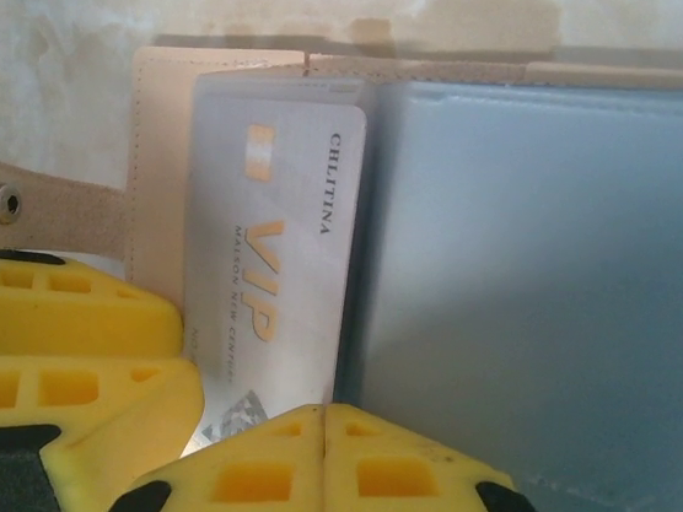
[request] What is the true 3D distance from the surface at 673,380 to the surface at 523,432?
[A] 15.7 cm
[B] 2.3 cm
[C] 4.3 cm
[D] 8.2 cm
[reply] B
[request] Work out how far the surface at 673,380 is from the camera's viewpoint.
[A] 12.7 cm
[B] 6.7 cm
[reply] B
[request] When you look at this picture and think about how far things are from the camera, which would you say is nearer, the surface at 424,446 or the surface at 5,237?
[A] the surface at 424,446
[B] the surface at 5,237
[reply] A
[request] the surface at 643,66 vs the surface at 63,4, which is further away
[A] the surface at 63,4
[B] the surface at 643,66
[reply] A
